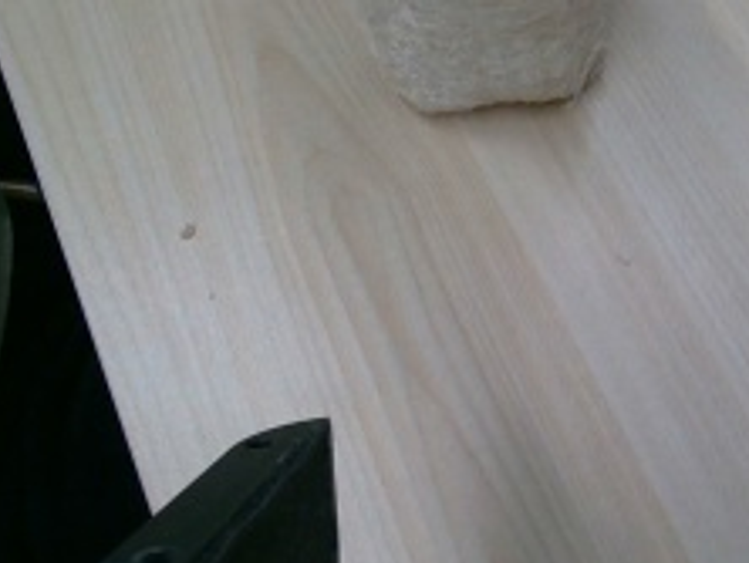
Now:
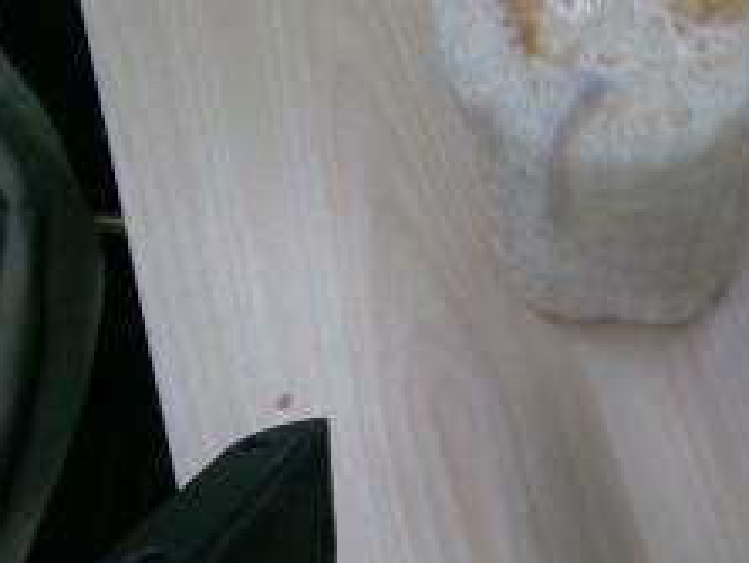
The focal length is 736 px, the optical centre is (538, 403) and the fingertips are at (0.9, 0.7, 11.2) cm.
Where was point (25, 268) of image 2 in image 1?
out of view
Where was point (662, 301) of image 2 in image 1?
[533, 65]
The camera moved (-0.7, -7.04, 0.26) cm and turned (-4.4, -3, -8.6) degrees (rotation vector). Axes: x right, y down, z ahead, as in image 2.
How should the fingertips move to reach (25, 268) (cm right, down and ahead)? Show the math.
Same point in image 1: out of view, so can't triangulate
Depth by eye ≈ 26.1 cm
Right of the camera ≈ -18.4 cm
Down from the camera ≈ -4.9 cm
Offset = (right, down, depth) - fingertips = (-18.4, -4.9, 26.1) - (0.9, 0.7, 11.2) = (-19.3, -5.6, 14.9) cm
Between the fingers? no
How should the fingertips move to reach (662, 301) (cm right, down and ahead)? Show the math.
Same point in image 1: (533, 65)
Lens distortion: small
With the camera's turn undone = (533, 65) rotated by (4.4, 3, 8.6) degrees = (629, -1)
Shift in y = -1 - 301 = -302 px
Pixels from centre = -1 - 403 = -404 px
Depth = (focal length * move down - pixels from centre * move ahead) / shift = (736 * (-7.04) - (-404) * 0.26) / (-302) = (-5181.44 - (-105.04)) / (-302) = -5076.4 / (-302) = 16.8 cm
Right of the camera = (x - centre x) * depth / focal length = (662 - 538) * 16.8 / 736 = 2.8 cm
Down from the camera = (y - centre y) * depth / focal length = (301 - 403) * 16.8 / 736 = -2.3 cm
Offset = (right, down, depth) - fingertips = (2.8, -2.3, 16.8) - (0.9, 0.7, 11.2) = (1.9, -3.0, 5.6) cm
Between the fingers? no
